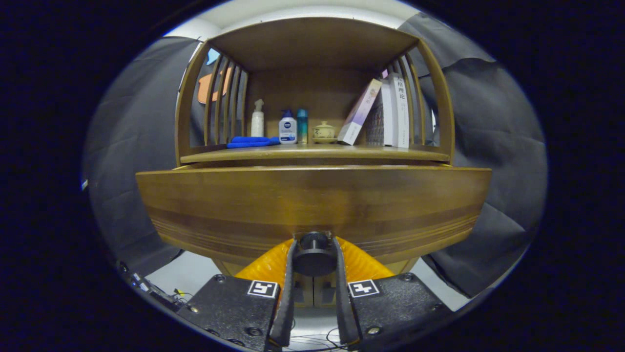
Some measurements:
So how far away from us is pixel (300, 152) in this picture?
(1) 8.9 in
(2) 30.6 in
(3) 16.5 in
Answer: 1
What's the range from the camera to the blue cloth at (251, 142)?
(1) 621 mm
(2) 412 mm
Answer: 2
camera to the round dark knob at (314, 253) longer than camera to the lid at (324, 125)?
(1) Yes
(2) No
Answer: 2
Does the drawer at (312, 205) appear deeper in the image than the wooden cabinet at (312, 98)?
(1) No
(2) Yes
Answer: 1
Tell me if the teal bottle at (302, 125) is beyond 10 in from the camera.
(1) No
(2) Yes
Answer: 2
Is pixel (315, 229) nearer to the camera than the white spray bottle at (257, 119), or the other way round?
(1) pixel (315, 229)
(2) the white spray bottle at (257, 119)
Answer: 1
